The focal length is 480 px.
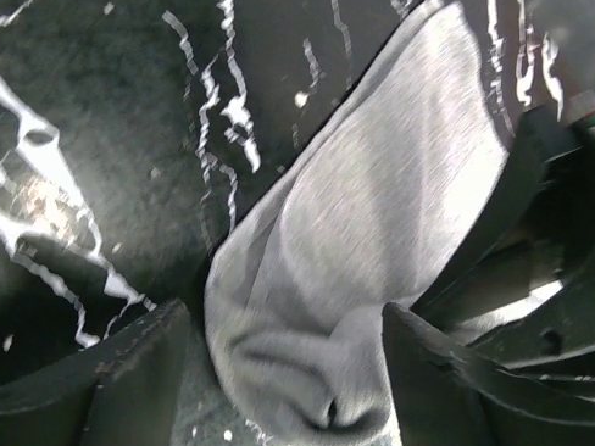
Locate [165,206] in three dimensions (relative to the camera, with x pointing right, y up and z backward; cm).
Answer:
(-4.3, 0.5, -15.6)

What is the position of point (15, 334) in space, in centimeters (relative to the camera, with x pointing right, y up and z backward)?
(-7.8, -3.1, -12.8)

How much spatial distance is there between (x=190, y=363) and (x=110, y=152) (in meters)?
0.075

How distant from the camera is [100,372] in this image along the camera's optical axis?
0.087m

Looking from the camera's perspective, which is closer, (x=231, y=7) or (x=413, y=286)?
(x=231, y=7)

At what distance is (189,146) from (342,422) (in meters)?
0.126

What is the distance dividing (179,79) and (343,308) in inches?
4.58

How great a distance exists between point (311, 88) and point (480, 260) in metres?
0.094

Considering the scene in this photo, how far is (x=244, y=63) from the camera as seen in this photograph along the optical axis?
0.173 m

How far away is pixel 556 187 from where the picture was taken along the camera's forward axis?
14.4 centimetres

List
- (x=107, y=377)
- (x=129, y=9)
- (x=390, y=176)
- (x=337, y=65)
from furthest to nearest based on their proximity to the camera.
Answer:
(x=390, y=176), (x=337, y=65), (x=129, y=9), (x=107, y=377)

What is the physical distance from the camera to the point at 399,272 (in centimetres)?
23.6

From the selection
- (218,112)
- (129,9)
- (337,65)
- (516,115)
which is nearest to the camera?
(129,9)

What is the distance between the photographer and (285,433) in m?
0.189

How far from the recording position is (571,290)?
0.135m

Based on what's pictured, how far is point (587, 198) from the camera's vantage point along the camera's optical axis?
0.476 ft

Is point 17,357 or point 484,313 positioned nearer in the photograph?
point 17,357

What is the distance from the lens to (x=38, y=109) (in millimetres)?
131

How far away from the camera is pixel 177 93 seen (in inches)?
6.19

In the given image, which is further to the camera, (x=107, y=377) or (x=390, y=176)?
(x=390, y=176)

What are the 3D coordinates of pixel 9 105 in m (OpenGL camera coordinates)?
(-0.077, 0.031, -0.127)

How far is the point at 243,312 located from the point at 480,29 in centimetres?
21.1

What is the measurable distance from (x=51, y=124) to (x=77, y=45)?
0.024m
